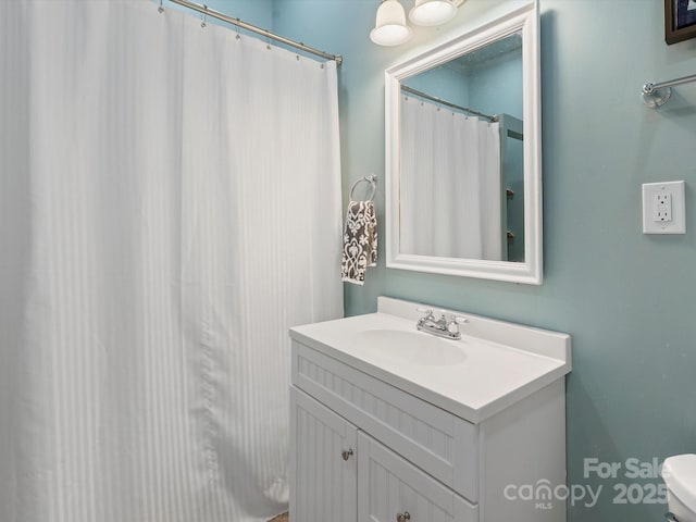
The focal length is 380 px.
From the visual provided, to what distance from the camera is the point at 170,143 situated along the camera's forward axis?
4.74ft

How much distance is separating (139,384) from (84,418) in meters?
0.18

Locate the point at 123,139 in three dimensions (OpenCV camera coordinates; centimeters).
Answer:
(-78, -42, 134)

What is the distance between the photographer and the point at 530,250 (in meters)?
1.17

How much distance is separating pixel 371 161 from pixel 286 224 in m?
0.49

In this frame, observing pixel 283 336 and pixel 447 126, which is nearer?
pixel 447 126

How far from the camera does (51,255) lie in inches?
47.4

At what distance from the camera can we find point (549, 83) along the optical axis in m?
1.13

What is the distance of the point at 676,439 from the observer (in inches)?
36.8

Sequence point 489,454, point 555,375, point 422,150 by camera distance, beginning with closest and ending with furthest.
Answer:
1. point 489,454
2. point 555,375
3. point 422,150

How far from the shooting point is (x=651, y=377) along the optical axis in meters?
0.97

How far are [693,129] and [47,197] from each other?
1.76 m

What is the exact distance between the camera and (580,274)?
1087 millimetres

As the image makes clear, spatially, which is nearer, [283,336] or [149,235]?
[149,235]

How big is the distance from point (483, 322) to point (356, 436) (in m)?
0.56

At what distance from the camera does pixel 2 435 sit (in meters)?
1.19

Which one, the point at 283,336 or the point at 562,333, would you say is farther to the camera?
the point at 283,336

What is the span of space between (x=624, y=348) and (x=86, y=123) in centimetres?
174

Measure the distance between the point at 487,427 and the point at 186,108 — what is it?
4.82ft

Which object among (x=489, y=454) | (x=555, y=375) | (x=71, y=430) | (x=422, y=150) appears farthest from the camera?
(x=422, y=150)

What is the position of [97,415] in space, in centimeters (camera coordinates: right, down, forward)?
(-85, 52, 130)

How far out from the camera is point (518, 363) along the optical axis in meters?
1.08

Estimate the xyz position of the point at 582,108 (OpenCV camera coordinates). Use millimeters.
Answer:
(648, -422, 1064)
